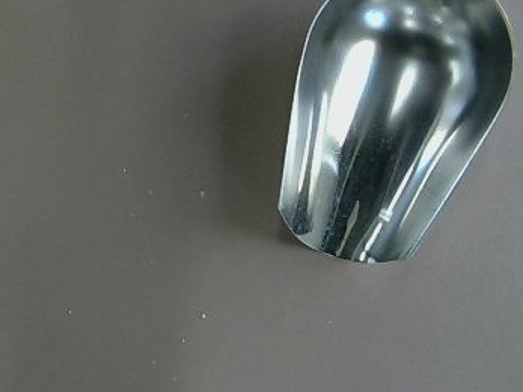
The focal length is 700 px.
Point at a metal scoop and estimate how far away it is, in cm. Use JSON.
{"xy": [407, 52], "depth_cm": 34.0}
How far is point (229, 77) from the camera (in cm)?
36.8
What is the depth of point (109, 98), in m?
0.371
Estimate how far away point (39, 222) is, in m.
0.368
